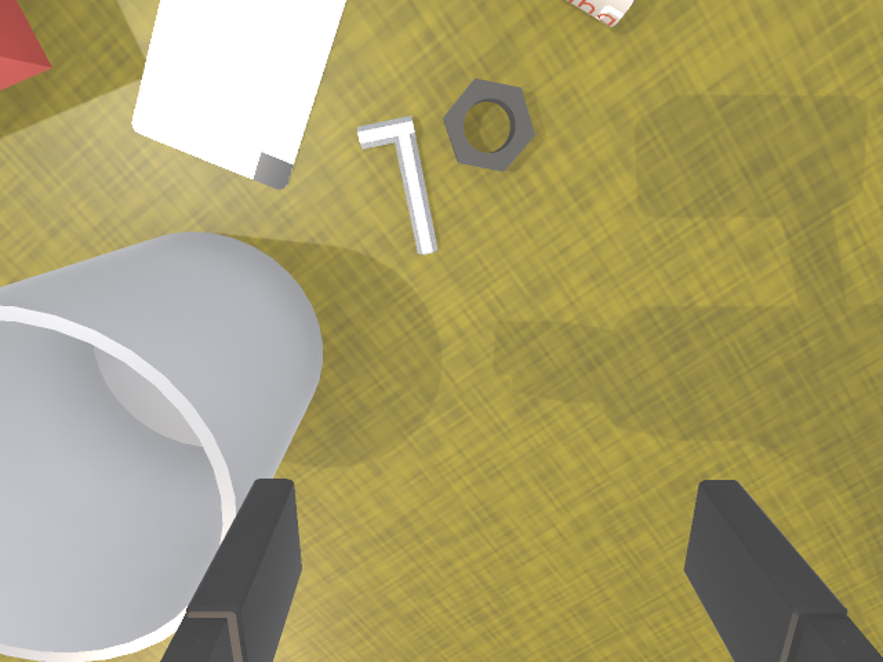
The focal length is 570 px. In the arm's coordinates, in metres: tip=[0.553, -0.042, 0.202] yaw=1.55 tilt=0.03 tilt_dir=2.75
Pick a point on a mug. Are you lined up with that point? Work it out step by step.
Mug: pixel (123, 448)
Where the gripper would land: (462, 328)
Error right in the image ≈ -0.122 m
Error up in the image ≈ -0.038 m
Image right, in the arm's axes = (cos(yaw), sin(yaw)) = (cos(1.55), sin(1.55)) = (0.021, 1.000)
Image up, in the arm's axes = (-sin(yaw), cos(yaw)) = (-1.000, 0.021)
Move = error right × image right + error up × image up = -0.122 × (0.021, 1.000) + (-0.038) × (-1.000, 0.021) = (0.035, -0.123) m
New position = tip + move = (0.553, -0.042) + (0.035, -0.123) = (0.588, -0.165) m
Distance to move = √(0.035² + (-0.123)²) = 0.128 m
Lined up (within 0.02 m)? 0.128 ≥ 0.02, so no
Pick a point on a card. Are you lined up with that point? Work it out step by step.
Card: pixel (236, 80)
Where the gripper would land: (462, 328)
Error right in the image ≈ -0.076 m
Error up in the image ≈ 0.086 m
Image right, in the arm's axes = (cos(yaw), sin(yaw)) = (cos(1.55), sin(1.55)) = (0.021, 1.000)
Image up, in the arm's axes = (-sin(yaw), cos(yaw)) = (-1.000, 0.021)
Move = error right × image right + error up × image up = -0.076 × (0.021, 1.000) + 0.086 × (-1.000, 0.021) = (-0.088, -0.074) m
New position = tip + move = (0.553, -0.042) + (-0.088, -0.074) = (0.465, -0.116) m
Distance to move = √((-0.088)² + (-0.074)²) = 0.115 m
Lined up (within 0.02 m)? 0.115 ≥ 0.02, so no
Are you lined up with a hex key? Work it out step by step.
Hex key: pixel (409, 171)
Where the gripper would land: (462, 328)
Error right in the image ≈ -0.019 m
Error up in the image ≈ 0.058 m
Image right, in the arm's axes = (cos(yaw), sin(yaw)) = (cos(1.55), sin(1.55)) = (0.021, 1.000)
Image up, in the arm's axes = (-sin(yaw), cos(yaw)) = (-1.000, 0.021)
Move = error right × image right + error up × image up = -0.019 × (0.021, 1.000) + 0.058 × (-1.000, 0.021) = (-0.058, -0.018) m
New position = tip + move = (0.553, -0.042) + (-0.058, -0.018) = (0.495, -0.060) m
Distance to move = √((-0.058)² + (-0.018)²) = 0.061 m
Lined up (within 0.02 m)? 0.061 ≥ 0.02, so no
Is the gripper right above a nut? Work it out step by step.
Nut: pixel (515, 116)
Where the gripper would land: (462, 328)
Error right in the image ≈ 0.014 m
Error up in the image ≈ 0.074 m
Image right, in the arm's axes = (cos(yaw), sin(yaw)) = (cos(1.55), sin(1.55)) = (0.021, 1.000)
Image up, in the arm's axes = (-sin(yaw), cos(yaw)) = (-1.000, 0.021)
Move = error right × image right + error up × image up = 0.014 × (0.021, 1.000) + 0.074 × (-1.000, 0.021) = (-0.074, 0.016) m
New position = tip + move = (0.553, -0.042) + (-0.074, 0.016) = (0.479, -0.026) m
Distance to move = √((-0.074)² + 0.016²) = 0.076 m
Lined up (within 0.02 m)? 0.076 ≥ 0.02, so no
